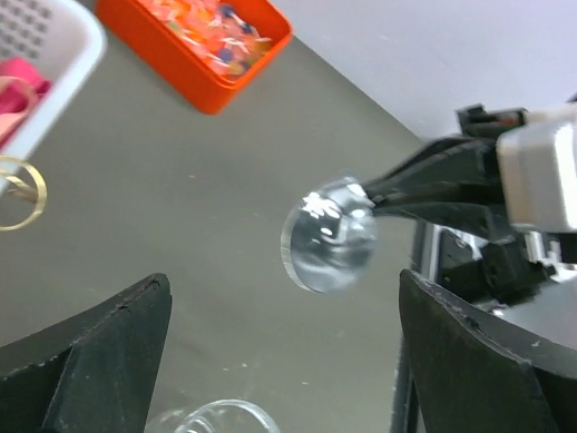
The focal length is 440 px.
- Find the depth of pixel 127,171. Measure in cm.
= 43
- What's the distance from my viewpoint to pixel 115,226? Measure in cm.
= 40
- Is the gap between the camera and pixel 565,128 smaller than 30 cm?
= yes
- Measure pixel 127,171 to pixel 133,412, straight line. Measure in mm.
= 359
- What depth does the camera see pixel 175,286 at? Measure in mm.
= 413
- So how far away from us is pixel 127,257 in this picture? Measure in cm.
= 40
